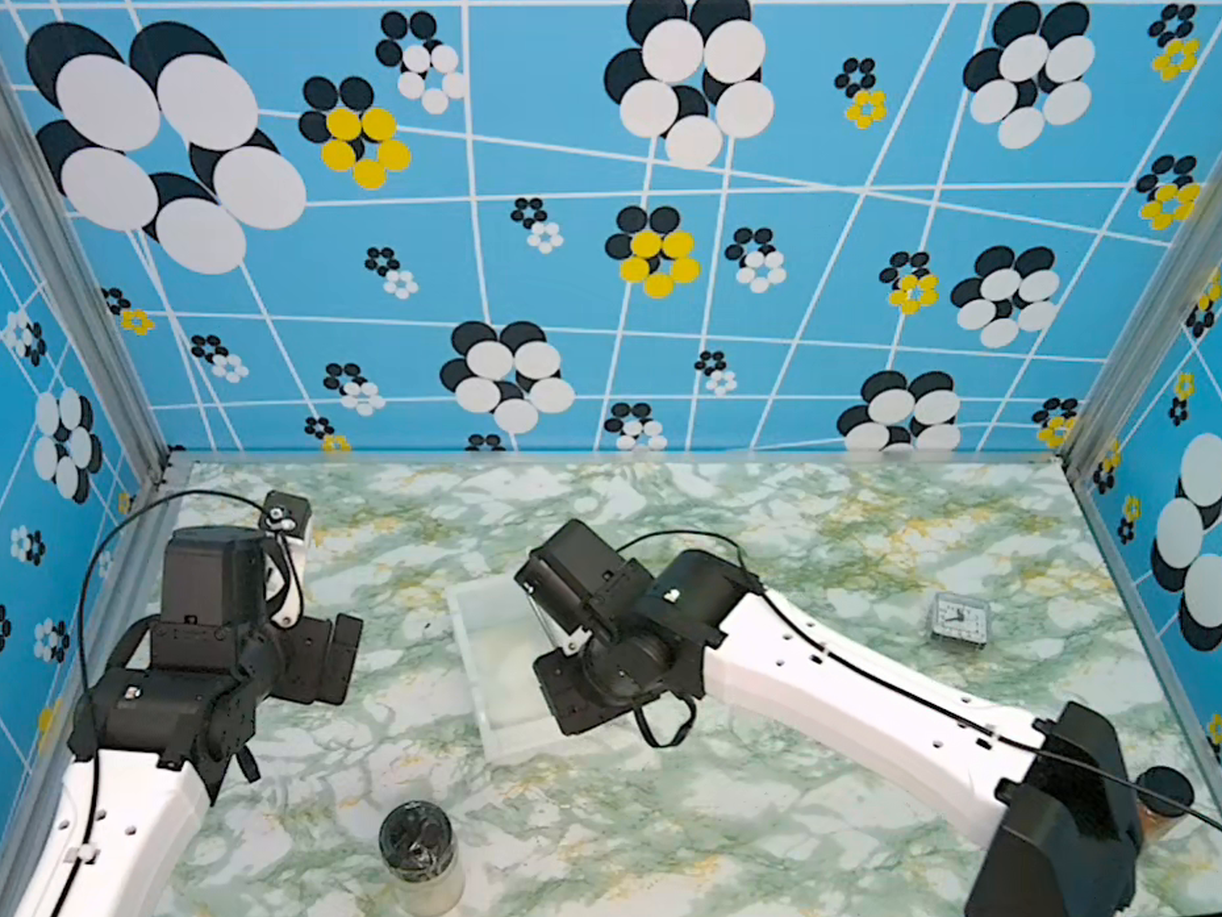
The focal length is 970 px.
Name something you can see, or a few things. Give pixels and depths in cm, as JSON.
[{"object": "white jar black lid", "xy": [417, 842], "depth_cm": 79.7}, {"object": "small grey square box", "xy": [964, 620], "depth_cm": 104.1}]
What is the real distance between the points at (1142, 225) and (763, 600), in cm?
74.3
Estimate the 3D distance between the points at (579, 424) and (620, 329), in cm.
15.3
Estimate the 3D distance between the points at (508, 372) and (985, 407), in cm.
59.6
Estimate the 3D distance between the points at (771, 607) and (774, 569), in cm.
55.2
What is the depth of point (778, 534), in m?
1.15
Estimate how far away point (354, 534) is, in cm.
115.1
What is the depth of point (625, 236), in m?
1.04
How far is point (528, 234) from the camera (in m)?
1.03
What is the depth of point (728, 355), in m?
1.16
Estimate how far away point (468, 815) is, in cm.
92.9
